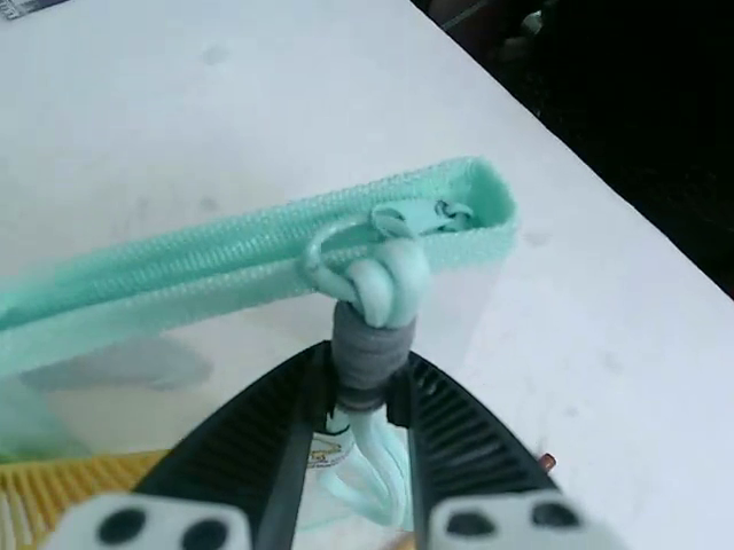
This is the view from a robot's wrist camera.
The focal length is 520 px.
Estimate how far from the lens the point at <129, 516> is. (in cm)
7.4
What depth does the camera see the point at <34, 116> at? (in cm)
32.8
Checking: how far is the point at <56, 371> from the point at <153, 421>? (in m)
0.056
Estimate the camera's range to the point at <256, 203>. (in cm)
34.3
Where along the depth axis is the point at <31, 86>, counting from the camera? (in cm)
33.6
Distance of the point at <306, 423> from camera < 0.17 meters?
Yes.
